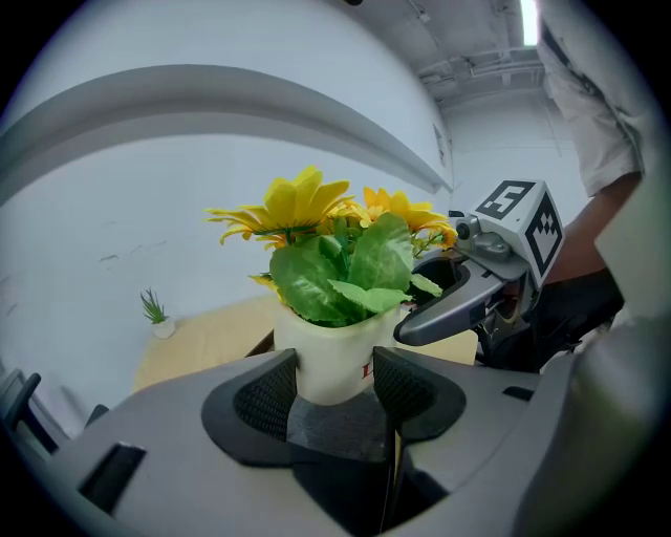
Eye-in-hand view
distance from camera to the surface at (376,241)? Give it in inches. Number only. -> 3.8
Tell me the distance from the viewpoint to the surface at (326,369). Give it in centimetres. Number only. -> 9.1
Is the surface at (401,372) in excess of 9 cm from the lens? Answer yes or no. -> no
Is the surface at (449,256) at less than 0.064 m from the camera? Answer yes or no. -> no
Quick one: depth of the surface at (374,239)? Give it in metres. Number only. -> 0.097
